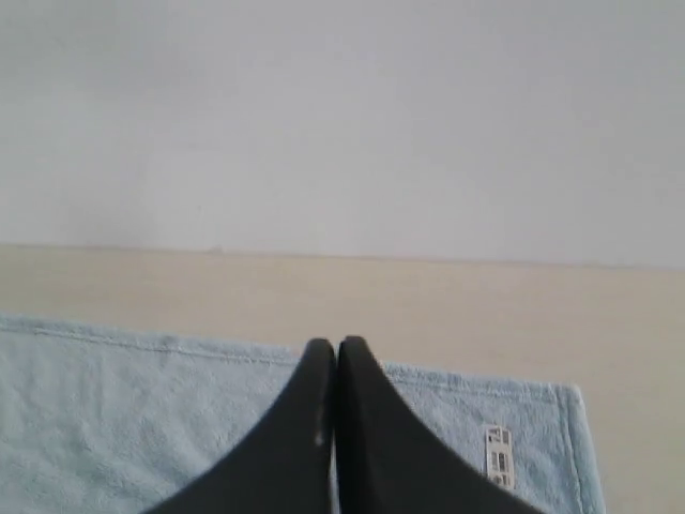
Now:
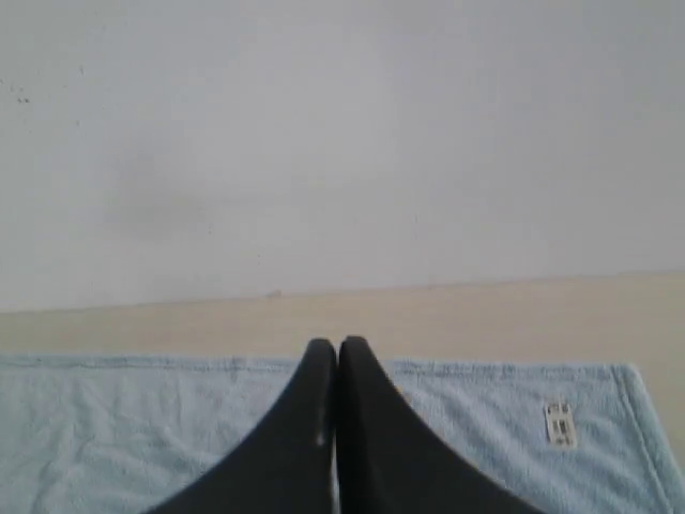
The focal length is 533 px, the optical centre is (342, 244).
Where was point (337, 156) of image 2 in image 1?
[295, 116]
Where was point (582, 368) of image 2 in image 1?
[527, 387]
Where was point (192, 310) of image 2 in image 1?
[122, 262]
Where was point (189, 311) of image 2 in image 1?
[119, 263]
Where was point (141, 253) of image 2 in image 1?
[63, 194]
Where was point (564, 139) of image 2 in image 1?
[546, 128]
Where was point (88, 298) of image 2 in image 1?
[2, 235]
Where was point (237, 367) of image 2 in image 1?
[167, 349]
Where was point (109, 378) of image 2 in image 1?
[23, 348]
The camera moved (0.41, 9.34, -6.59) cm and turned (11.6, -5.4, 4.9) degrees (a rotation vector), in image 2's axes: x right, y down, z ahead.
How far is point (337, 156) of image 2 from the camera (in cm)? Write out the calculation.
In image 1: (295, 116)
Lens distortion: small
With the camera's turn undone = (295, 116) rotated by (-11.6, 5.4, -4.9) degrees = (340, 229)
Disparity in y = 229 - 156 = 73 px
Pixels from centre = 229 - 244 = -15 px
Depth = (focal length * move down - pixels from centre * move ahead) / disparity = (533 * 9.34 - (-15) * (-6.59)) / 73 = (4978.22 - 98.85) / 73 = 4879.37 / 73 = 66.8 cm
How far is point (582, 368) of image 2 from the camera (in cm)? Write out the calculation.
In image 1: (527, 387)
Lens distortion: small
With the camera's turn undone = (527, 387) rotated by (-11.6, 5.4, -4.9) degrees = (621, 499)
Disparity in y = 499 - 368 = 131 px
Pixels from centre = 499 - 244 = 255 px
Depth = (focal length * move down - pixels from centre * move ahead) / disparity = (533 * 9.34 - 255 * (-6.59)) / 131 = (4978.22 - (-1680.45)) / 131 = 6658.67 / 131 = 50.8 cm
